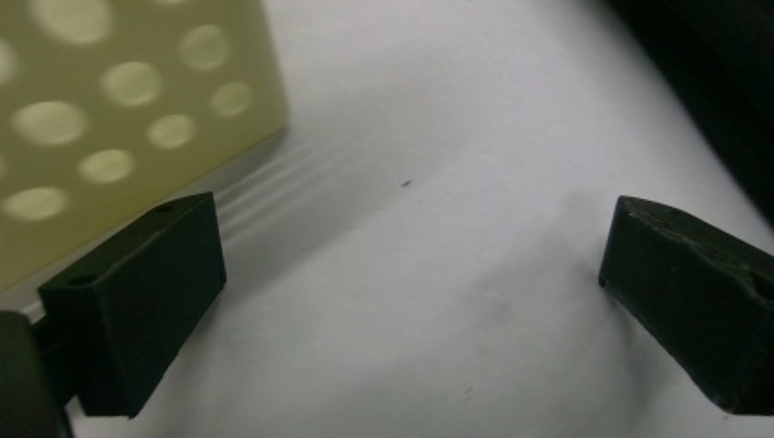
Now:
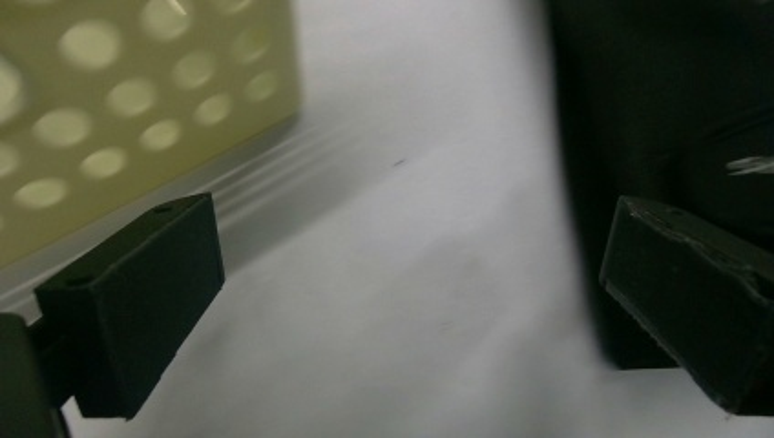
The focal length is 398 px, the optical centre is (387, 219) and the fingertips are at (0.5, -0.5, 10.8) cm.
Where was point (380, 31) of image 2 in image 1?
[381, 28]
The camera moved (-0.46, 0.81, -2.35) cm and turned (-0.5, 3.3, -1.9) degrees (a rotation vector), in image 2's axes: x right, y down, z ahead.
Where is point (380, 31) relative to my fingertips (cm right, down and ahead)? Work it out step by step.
Same point in image 1: (381, 28)
Lens distortion: small
Without the rotation = (381, 28) rotated by (0.5, -3.3, 1.9) degrees = (364, 23)
Parallax in x = 364 - 380 = -16 px
Pixels from centre = 364 - 387 = -23 px
Depth = (focal length × move right - pixels from centre × move ahead) / parallax = (398 × (-0.46) - (-23) × (-2.35)) / (-16) = (-183.08 - 54.05) / (-16) = -237.13 / (-16) = 14.8 cm
Right of the camera = (x - centre x) × depth / focal length = (380 - 387) × 14.8 / 398 = -0.3 cm
Down from the camera = (y - centre y) × depth / focal length = (31 - 219) × 14.8 / 398 = -7.0 cm
Offset = (right, down, depth) - fingertips = (-0.3, -7.0, 14.8) - (0.5, -0.5, 10.8) = (-0.8, -6.5, 4.0) cm
Would closing now pinch that exact spot? no
